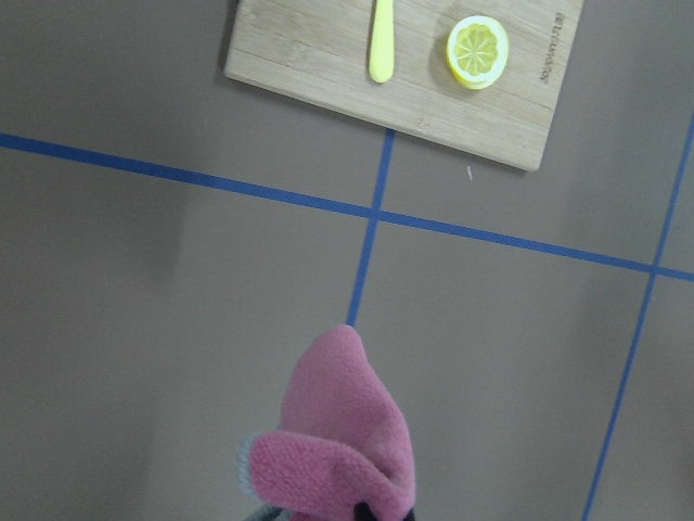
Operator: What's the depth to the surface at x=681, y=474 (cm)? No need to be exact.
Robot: Around 72 cm.
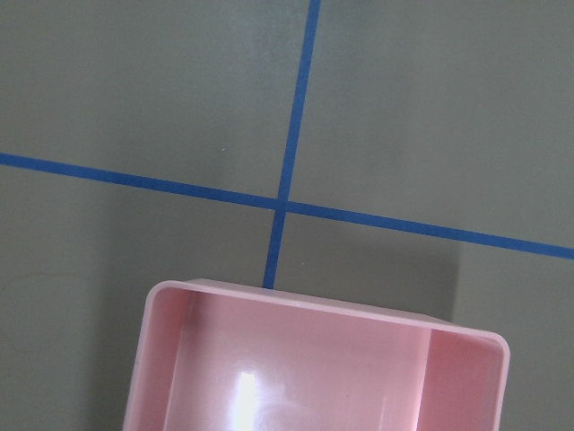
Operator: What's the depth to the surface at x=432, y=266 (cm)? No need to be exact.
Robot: Around 38 cm.
